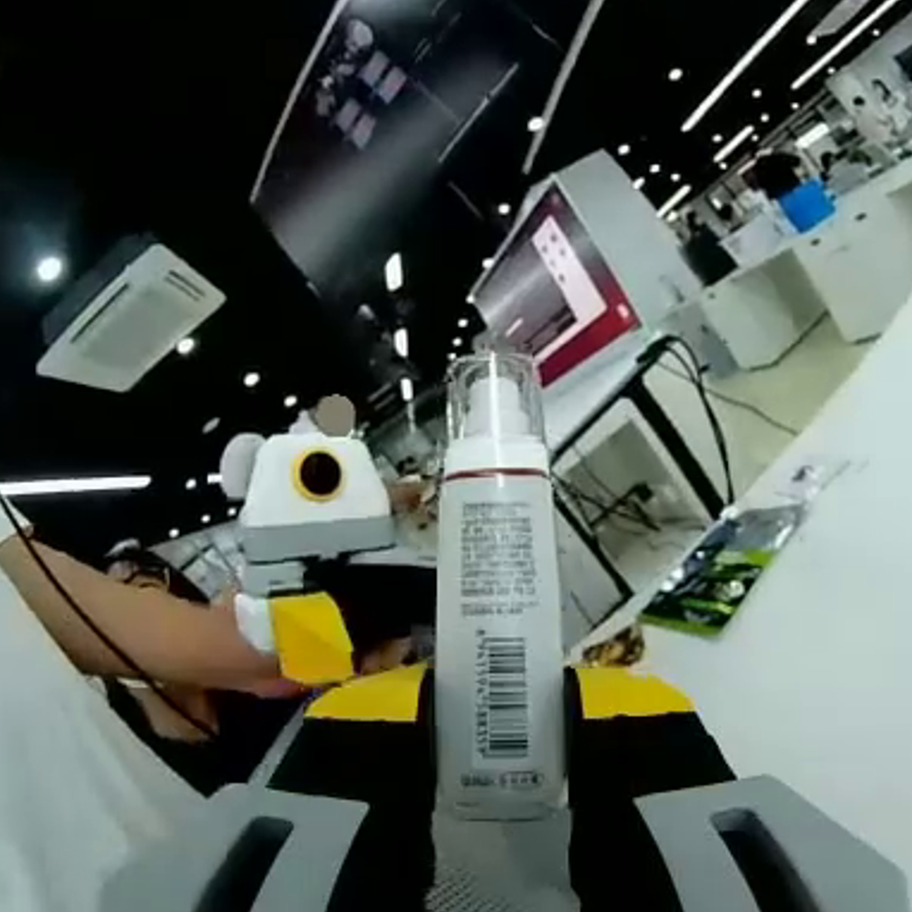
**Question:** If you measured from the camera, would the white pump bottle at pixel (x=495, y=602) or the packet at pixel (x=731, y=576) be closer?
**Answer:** The white pump bottle

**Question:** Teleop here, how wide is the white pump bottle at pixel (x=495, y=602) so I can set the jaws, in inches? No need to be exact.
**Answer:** 1 in

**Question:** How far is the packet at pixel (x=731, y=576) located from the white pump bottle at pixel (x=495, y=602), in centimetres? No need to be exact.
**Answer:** 35 cm

